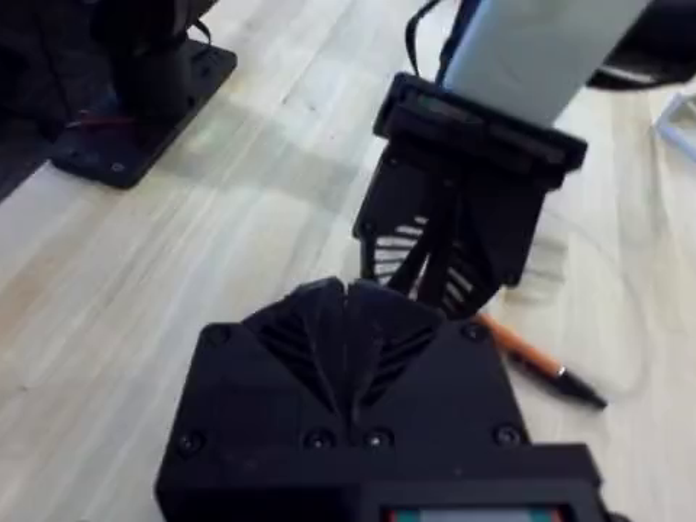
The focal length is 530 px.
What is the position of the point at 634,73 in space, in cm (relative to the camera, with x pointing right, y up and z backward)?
(14.4, 9.5, -26.7)

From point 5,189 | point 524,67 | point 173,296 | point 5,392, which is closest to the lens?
point 524,67

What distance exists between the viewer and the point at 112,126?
1.373 ft

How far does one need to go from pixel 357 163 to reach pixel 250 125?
0.332 ft

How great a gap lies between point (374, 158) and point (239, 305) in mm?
191

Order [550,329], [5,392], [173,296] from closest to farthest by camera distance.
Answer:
[5,392] < [173,296] < [550,329]

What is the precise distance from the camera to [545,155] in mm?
258

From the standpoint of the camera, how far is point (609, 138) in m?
0.54

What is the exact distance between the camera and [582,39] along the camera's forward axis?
21.3 centimetres

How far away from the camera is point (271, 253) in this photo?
380 mm

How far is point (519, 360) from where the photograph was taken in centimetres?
35.5

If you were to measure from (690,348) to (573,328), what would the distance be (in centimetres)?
9.0

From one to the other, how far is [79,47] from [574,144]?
7.047ft

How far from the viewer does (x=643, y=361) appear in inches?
14.73

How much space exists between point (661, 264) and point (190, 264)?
0.37 metres

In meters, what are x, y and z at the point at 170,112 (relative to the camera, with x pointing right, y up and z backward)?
(-0.146, 0.122, -0.433)

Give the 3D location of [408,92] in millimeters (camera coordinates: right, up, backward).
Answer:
(28, 80, -249)

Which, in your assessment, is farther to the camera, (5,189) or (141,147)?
(5,189)

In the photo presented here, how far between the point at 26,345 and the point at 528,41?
311 mm

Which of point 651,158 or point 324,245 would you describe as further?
point 651,158

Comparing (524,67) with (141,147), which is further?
(141,147)

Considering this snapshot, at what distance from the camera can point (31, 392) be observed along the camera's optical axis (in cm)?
29.2

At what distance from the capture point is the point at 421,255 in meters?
0.28
